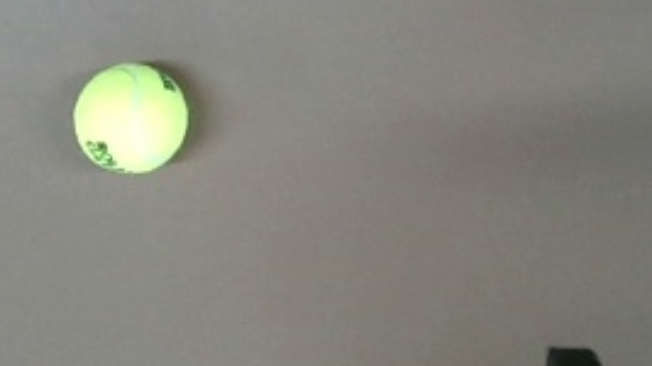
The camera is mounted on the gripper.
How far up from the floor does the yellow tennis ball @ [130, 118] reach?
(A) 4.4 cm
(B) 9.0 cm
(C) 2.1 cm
(A) 4.4 cm
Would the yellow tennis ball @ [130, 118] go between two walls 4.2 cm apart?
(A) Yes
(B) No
(B) No
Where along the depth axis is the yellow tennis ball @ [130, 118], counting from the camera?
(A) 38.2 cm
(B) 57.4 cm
(B) 57.4 cm
